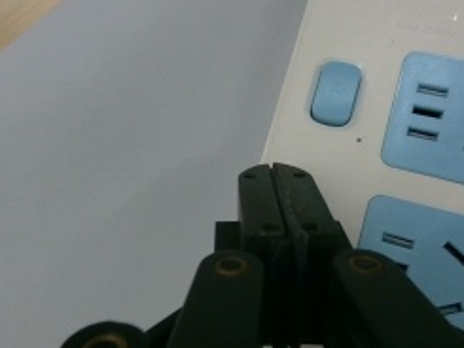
Query: Suppose wrapping paper unrolled sideways across the frame reached the blue switch seen at (336, 93) first and the blue socket seen at (461, 121) second. Which edge, right or left, did it start at?
Result: left
Query: If the robot exchanged the positions of the blue socket seen at (461, 121) and the blue switch seen at (336, 93), would the blue switch seen at (336, 93) appear on the left or right of the blue socket seen at (461, 121)?
Result: right
Query: Which of the blue socket seen at (461, 121) or the blue switch seen at (336, 93) would be the wrong answer to 'which is smaller in real life?'
Result: the blue socket
Query: If a camera held a short fixed distance away must tile images to capture a whole object, which of the blue socket seen at (461, 121) or the blue switch seen at (336, 93) would need more tiles?
Result: the blue socket
